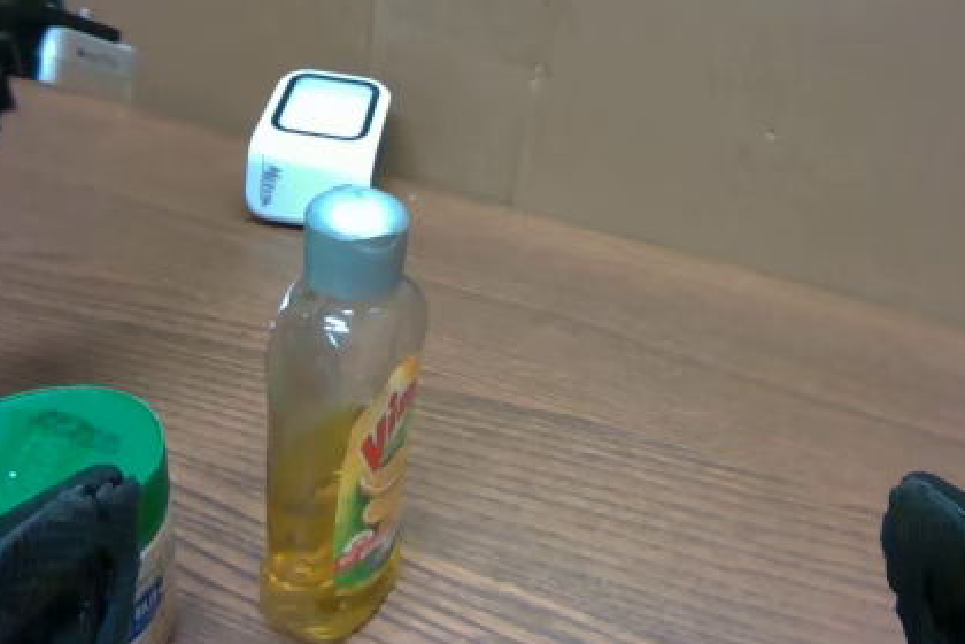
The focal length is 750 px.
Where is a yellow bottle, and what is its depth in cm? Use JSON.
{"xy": [348, 332], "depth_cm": 22.2}
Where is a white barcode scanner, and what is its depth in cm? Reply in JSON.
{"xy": [322, 120], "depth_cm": 56.3}
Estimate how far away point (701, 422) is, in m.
0.427
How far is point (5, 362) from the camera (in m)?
0.374
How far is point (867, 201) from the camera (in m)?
0.580
